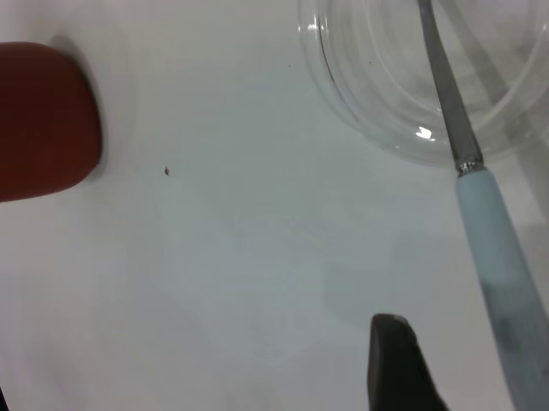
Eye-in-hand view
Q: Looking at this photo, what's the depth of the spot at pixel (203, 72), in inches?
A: It's 9 inches away.
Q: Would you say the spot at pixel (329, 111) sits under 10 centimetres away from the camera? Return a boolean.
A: false
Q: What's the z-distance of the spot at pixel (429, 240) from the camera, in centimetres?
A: It's roughly 17 centimetres from the lens.
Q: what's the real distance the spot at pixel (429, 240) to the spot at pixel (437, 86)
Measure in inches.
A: Somewhere around 2 inches.
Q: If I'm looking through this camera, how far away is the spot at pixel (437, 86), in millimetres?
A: 153 millimetres.
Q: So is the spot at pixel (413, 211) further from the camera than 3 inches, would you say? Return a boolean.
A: true
